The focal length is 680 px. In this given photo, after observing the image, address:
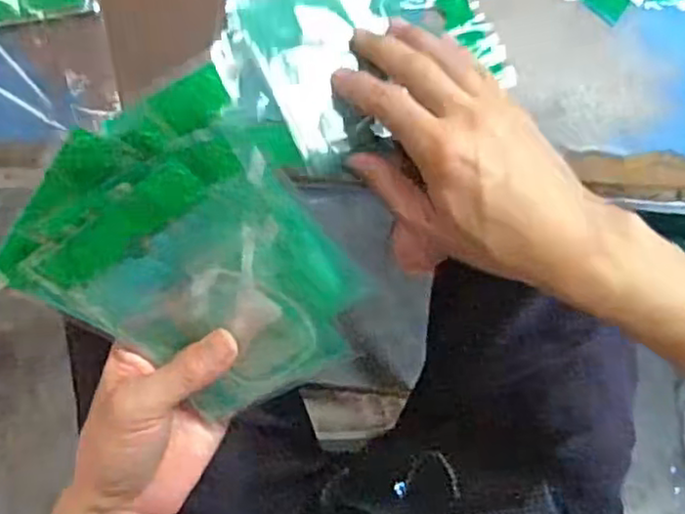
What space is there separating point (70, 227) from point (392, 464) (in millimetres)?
301

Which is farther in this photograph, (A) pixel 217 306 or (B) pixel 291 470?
(B) pixel 291 470

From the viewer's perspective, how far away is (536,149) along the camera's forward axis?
13.85 inches

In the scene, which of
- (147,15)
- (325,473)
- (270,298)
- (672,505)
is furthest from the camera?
(672,505)

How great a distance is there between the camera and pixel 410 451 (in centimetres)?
50.6

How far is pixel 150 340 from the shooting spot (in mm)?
364

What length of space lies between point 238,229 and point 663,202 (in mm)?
280

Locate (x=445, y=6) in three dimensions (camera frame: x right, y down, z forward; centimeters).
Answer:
(6.1, -15.0, 40.6)

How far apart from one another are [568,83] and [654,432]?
2.970ft

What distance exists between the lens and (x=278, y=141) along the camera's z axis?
38.4 cm

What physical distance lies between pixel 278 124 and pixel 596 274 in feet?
0.621

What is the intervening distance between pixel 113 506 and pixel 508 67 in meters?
0.333

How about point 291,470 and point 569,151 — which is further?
point 291,470

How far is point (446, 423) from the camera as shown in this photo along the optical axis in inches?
19.88

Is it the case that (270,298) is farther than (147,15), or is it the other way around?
(147,15)

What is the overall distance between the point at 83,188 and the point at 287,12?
0.165 m

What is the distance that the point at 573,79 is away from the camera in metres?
0.412

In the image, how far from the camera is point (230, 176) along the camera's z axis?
306mm

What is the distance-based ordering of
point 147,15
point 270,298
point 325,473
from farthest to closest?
point 325,473
point 147,15
point 270,298

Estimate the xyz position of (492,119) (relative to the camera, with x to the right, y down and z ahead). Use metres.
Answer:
(0.077, -0.071, 0.351)

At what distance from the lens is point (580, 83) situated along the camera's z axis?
0.412m

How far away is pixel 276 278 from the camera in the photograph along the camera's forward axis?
0.328 metres

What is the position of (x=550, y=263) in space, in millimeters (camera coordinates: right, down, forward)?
(104, 3, 339)
